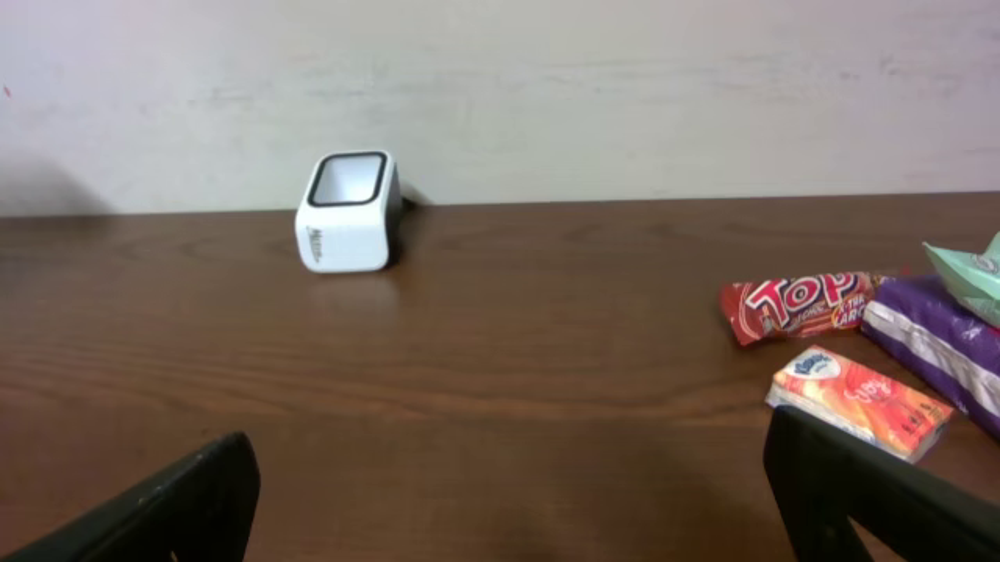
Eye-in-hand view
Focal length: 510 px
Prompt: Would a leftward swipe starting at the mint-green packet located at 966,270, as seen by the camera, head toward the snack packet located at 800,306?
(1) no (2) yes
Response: 2

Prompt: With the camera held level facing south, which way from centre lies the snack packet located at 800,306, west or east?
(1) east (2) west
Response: 2

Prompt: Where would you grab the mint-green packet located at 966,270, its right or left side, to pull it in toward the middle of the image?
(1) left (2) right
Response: 1

